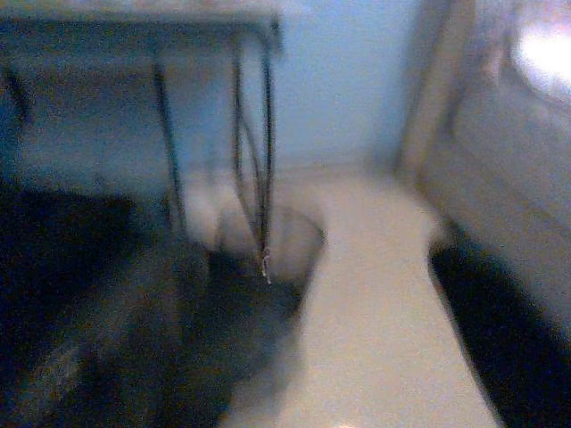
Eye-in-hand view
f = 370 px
### What distance separates the spot at x=533, y=79 from the camera? (Unit: mm)
around 947 mm

### What distance separates the spot at x=464, y=37 from the camera? (Unit: mm)
around 1020 mm

### What distance separates the spot at x=526, y=165 from the camera? (Unit: mm)
around 949 mm

### What distance separates the spot at x=536, y=82 from the camera? (Unit: mm)
around 939 mm

### What distance separates the spot at x=455, y=103 from the camera? (Unit: mm)
around 1126 mm

### What distance separates the spot at x=322, y=388 from the camera? (Unit: mm)
around 775 mm

